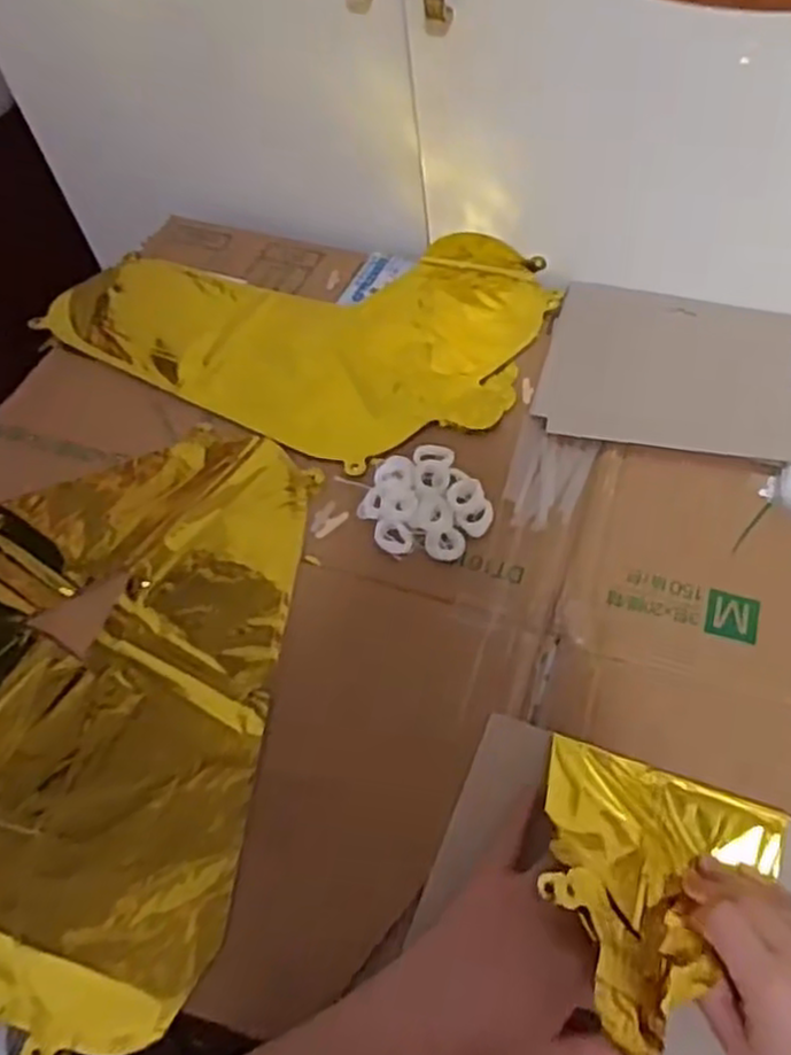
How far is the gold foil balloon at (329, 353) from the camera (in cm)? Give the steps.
Edge pixels: (36, 325), (559, 294)
Actual size ≈ 45.1 cm
Apparent size = √((559 − 36)² + (325 − 294)²) = 524 px
Focal length ≈ 820 px
Distance from the camera = focal length × actual size / apparent size = 820 × 45.1 / 524 = 70.6 cm
